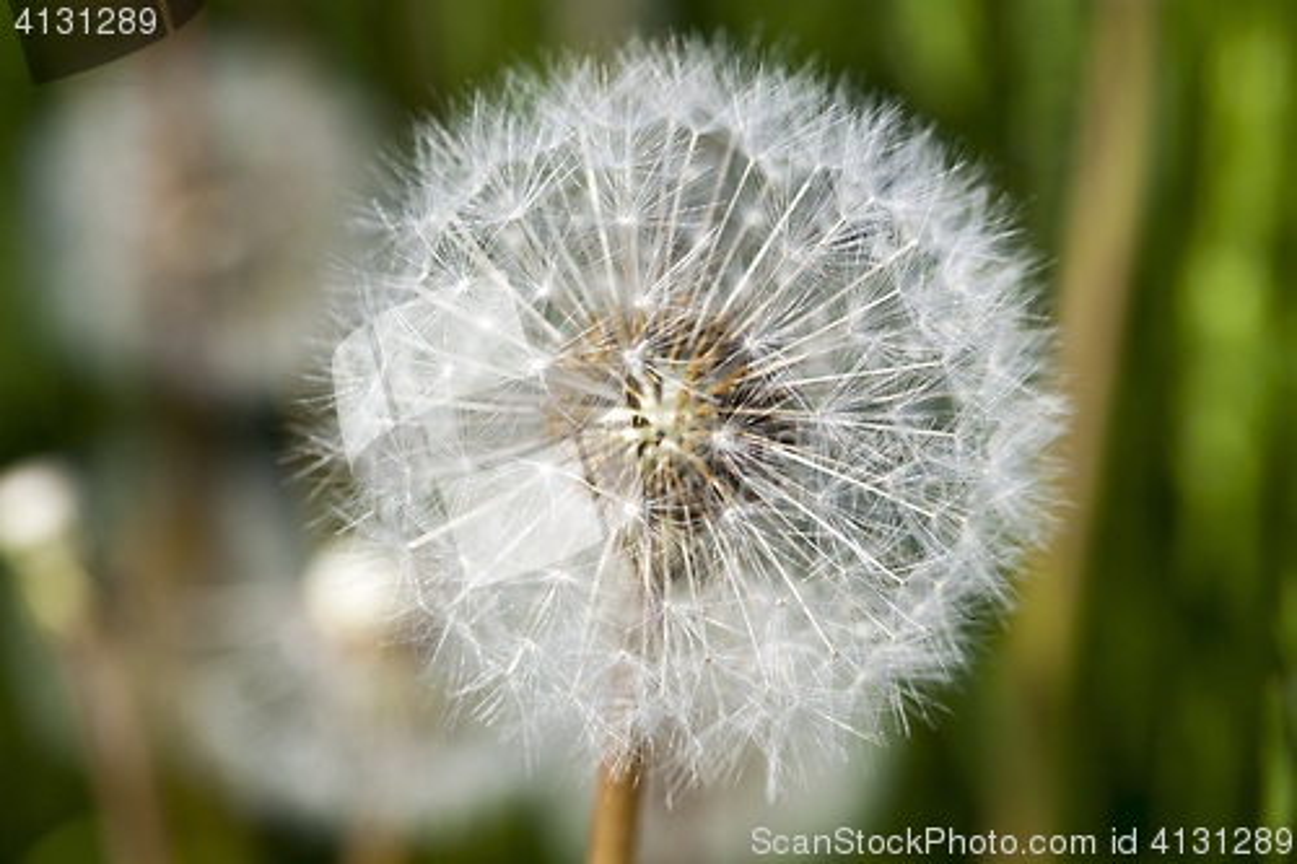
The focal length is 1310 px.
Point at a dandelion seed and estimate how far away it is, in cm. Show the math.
Position in the image: (696, 408)
Edges: (514, 81), (878, 735)
Span in the image = sqrt((878 - 514)^2 + (735 - 81)^2) = 748 px
Physical span ≈ 4.7 cm
Distance from the camera = focal length * physical span / span in the image = 1310 * 4.7 / 748 = 8.2 cm
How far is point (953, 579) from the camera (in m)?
0.083
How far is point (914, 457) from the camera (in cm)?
8.3
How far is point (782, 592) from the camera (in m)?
0.084
